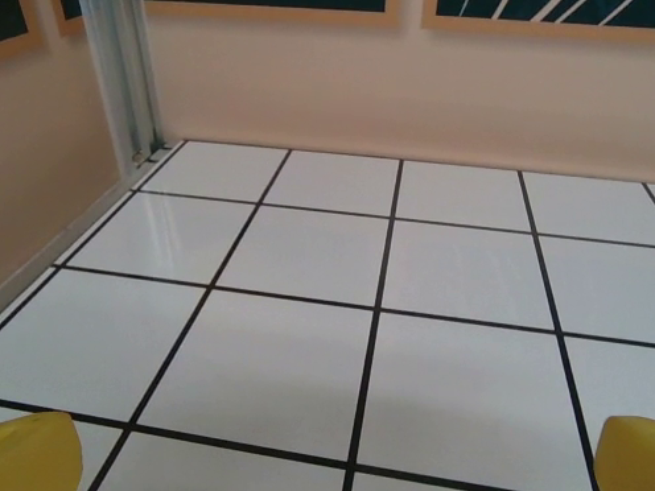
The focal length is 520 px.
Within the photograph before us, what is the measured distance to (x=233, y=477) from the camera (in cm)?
21.2

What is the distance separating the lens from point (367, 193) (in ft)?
1.338

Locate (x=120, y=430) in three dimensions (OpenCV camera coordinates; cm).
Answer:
(-9.1, 8.2, 22.9)

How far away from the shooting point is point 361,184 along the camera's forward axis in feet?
1.378

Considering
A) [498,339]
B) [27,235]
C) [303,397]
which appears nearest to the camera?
[303,397]

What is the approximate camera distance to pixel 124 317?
0.289m

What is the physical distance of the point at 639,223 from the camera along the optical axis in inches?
14.83

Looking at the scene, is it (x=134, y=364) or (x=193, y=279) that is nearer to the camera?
(x=134, y=364)

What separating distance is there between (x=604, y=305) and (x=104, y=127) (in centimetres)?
43.5

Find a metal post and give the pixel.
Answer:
(122, 50)

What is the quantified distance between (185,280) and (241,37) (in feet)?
0.841

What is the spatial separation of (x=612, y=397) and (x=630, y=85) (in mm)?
292

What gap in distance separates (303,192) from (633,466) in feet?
1.120

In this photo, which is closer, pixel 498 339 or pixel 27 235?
pixel 498 339

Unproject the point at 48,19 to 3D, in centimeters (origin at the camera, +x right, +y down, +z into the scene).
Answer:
(-21.5, -17.5, 40.2)

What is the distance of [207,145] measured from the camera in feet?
1.564

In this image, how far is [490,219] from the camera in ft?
1.241

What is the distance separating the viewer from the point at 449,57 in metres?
0.441
